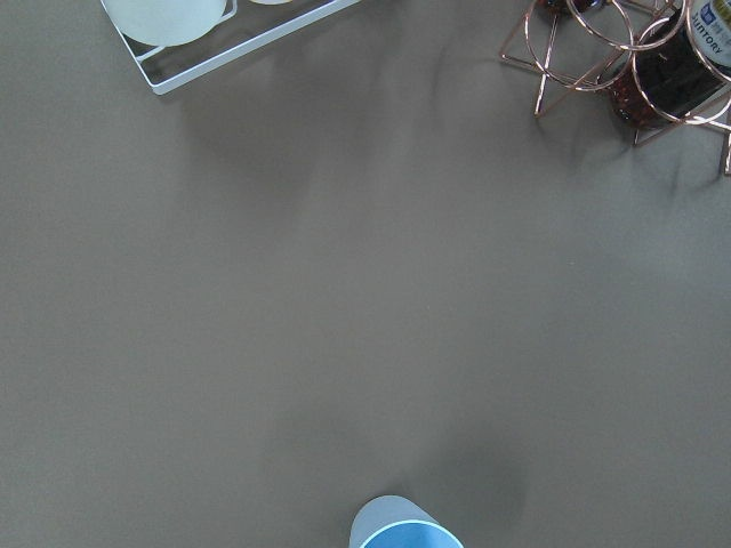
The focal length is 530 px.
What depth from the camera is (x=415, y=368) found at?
0.410 metres

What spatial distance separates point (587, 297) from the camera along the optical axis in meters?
0.432

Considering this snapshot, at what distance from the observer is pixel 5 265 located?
0.381 meters

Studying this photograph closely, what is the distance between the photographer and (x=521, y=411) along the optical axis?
41.6 cm

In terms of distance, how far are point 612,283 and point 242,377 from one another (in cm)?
30.5

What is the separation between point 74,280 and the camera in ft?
1.266

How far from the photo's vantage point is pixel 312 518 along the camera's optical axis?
38.9 cm

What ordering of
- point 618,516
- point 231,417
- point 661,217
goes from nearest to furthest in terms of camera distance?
point 231,417 < point 618,516 < point 661,217

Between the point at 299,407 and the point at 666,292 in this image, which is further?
the point at 666,292

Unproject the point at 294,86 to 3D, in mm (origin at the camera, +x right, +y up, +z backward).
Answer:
(-57, 151, -421)

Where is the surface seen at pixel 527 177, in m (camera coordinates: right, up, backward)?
(0.132, 0.082, -0.437)

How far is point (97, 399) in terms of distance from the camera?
0.380 m

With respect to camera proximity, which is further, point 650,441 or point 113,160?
point 650,441

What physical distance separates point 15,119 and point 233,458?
298 mm

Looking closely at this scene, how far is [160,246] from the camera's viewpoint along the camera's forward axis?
39.6cm

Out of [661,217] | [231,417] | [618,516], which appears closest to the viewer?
[231,417]

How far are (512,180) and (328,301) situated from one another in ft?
0.590

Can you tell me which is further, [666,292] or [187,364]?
[666,292]

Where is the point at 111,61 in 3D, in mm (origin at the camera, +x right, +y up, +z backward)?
(-195, 165, -405)

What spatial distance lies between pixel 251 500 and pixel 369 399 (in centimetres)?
11.2

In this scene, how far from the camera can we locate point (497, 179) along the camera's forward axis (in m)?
0.433

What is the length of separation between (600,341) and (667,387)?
0.224 feet
